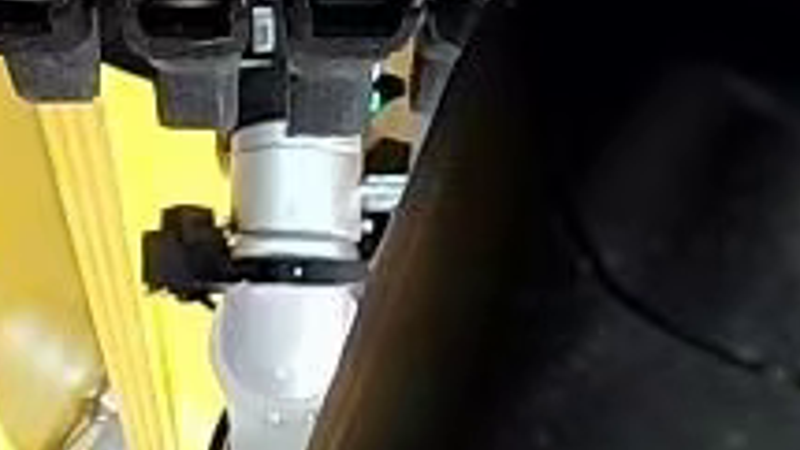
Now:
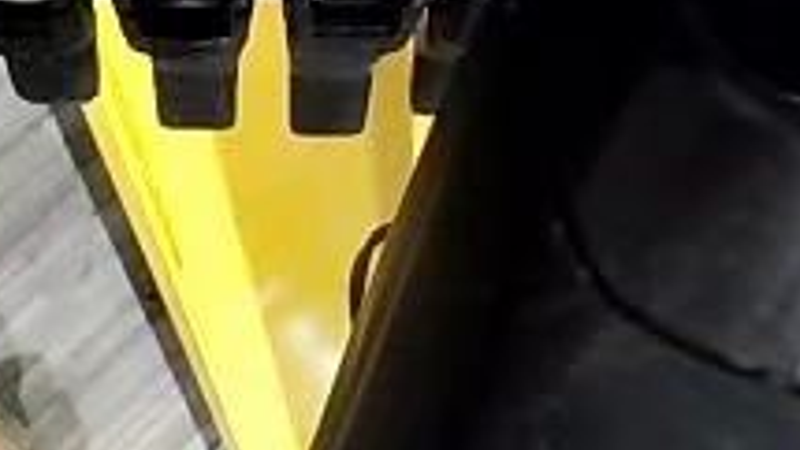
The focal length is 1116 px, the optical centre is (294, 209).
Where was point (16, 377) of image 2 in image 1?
out of view
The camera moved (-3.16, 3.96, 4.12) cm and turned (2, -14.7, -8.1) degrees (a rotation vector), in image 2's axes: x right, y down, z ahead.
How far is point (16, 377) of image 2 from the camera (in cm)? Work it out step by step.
Match in image 1: out of view, so can't triangulate
Estimated depth ≈ 136.9 cm
